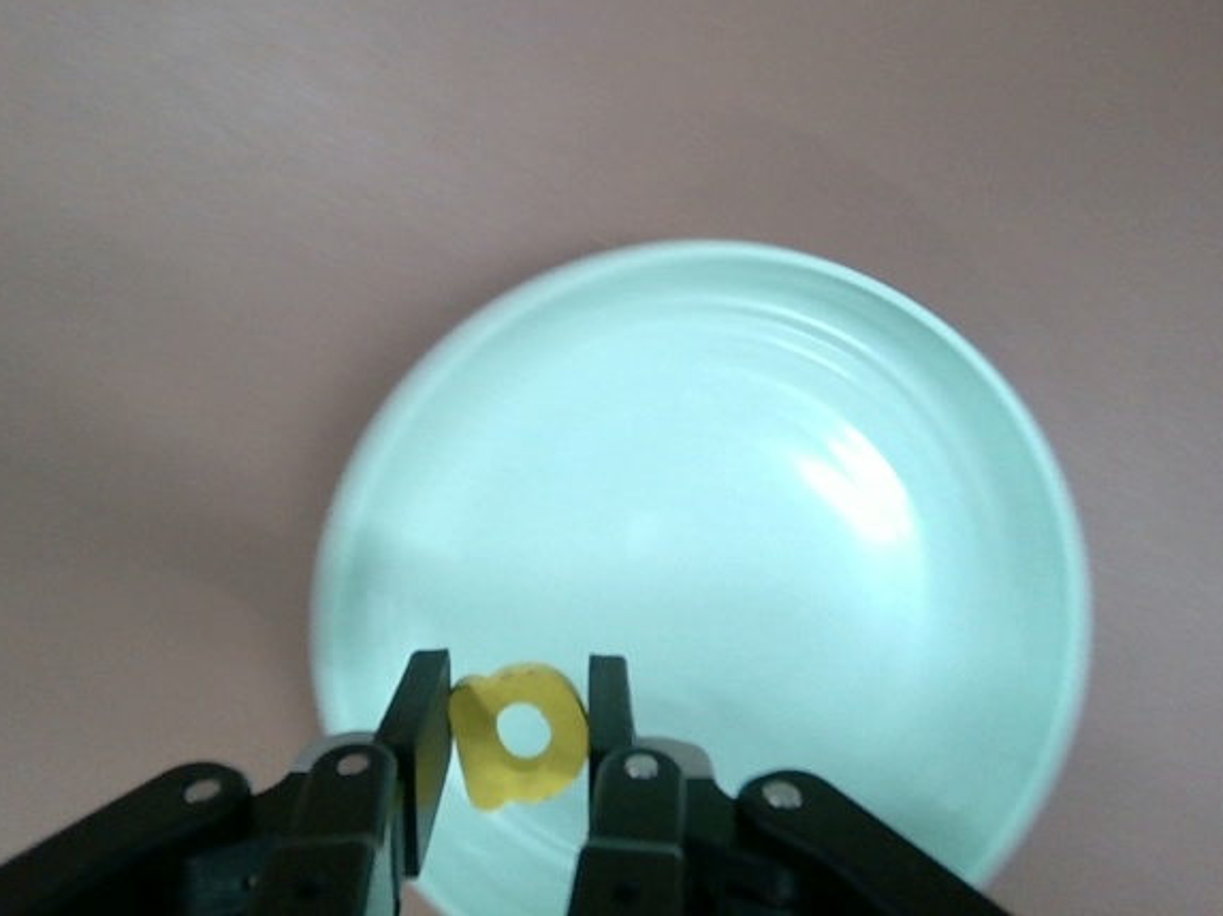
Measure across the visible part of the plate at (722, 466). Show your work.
Real size ≈ 20.3 cm
Opposite edges: (361, 442), (1088, 615)
Size in the image = √((1088 - 361)² + (615 - 442)²) = 747 px
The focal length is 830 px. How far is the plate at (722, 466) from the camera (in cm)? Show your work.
Depth = focal length × real size / size in the image = 830 × 20.3 / 747 = 22.6 cm
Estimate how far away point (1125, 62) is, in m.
0.242
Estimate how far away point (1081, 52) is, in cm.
24.1
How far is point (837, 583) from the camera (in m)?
0.235
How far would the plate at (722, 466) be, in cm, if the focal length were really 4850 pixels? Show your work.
Depth = focal length × real size / size in the image = 4850 × 20.3 / 747 = 131.8 cm
